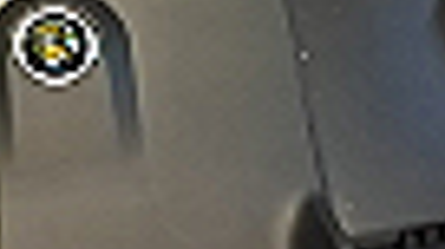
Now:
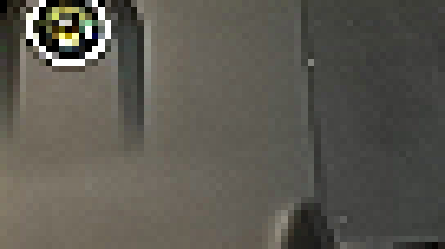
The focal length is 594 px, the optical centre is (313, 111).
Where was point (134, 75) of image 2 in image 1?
[125, 86]
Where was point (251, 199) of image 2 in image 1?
[255, 197]
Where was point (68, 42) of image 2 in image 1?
[56, 60]
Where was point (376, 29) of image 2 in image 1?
[363, 15]
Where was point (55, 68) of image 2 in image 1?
[46, 88]
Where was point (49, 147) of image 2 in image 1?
[49, 166]
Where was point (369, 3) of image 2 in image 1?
out of view
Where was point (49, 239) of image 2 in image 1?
out of view
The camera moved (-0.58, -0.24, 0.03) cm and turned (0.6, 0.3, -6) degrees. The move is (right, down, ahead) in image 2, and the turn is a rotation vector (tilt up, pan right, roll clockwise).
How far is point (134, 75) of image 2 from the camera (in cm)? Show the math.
Same point in image 1: (125, 86)
Lens distortion: small
Corrected for the turn = (125, 86) rotated by (-0.6, -0.3, 6) degrees = (125, 72)
Disparity in x = 125 − 134 = -9 px, too small to triangulate
Depth ≈ 43.3 cm
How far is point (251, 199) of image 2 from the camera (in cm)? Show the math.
Same point in image 1: (255, 197)
Lens distortion: small
Corrected for the turn = (255, 197) rotated by (-0.6, -0.3, 6) degrees = (243, 197)
Disparity in x = 243 − 251 = -8 px, too small to triangulate
Depth ≈ 43.0 cm
